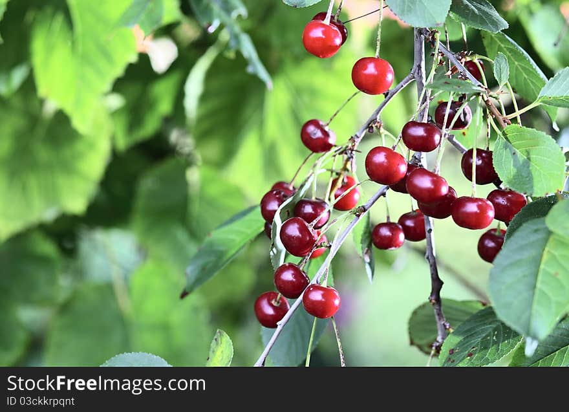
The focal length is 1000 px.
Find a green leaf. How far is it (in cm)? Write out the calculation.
Position in the image: (518, 67)
Opposite edges: (487, 32), (555, 116)
Size in pixels = √((555 - 487)² + (116 - 32)²) = 108 px
Physical size ≈ 5.3 cm
Distance from the camera = focal length × physical size / size in pixels = 1000 × 5.3 / 108 = 49.1 cm
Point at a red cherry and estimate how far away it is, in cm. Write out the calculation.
Position in the image: (426, 185)
Opposite edges: (407, 179), (447, 193)
Size in pixels = √((447 - 407)² + (193 - 179)²) = 42 px
Physical size ≈ 1.8 cm
Distance from the camera = focal length × physical size / size in pixels = 1000 × 1.8 / 42 = 42.9 cm
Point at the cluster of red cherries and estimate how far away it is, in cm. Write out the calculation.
Position in the image: (379, 173)
Opposite edges: (255, 307), (482, 69)
Size in pixels = √((482 - 255)² + (307 - 69)²) = 329 px
Physical size ≈ 14.5 cm
Distance from the camera = focal length × physical size / size in pixels = 1000 × 14.5 / 329 = 44.1 cm
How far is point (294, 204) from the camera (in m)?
0.466
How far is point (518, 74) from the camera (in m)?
0.491
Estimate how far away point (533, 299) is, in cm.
36.8
